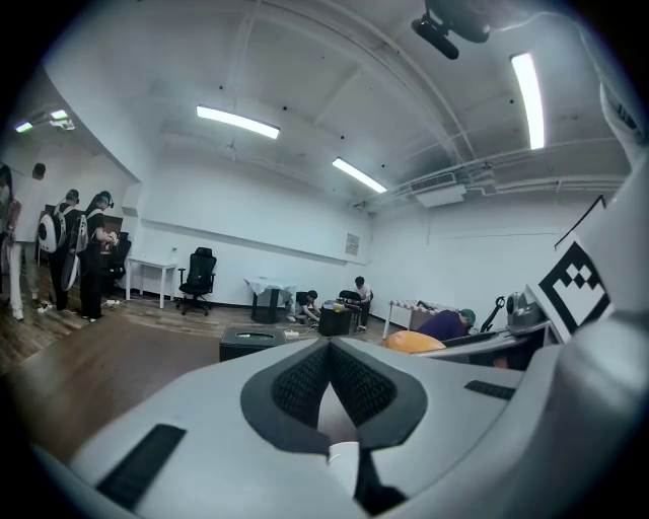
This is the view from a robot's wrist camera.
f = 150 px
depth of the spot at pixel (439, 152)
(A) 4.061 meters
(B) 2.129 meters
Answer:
B
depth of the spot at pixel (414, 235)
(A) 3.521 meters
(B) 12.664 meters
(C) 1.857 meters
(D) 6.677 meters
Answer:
A
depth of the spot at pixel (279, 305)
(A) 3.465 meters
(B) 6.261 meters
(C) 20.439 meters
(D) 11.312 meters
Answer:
A
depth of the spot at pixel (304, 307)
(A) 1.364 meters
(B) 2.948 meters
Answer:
B
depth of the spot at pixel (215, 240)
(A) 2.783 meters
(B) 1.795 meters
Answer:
A
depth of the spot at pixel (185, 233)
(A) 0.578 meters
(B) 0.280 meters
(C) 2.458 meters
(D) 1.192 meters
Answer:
C
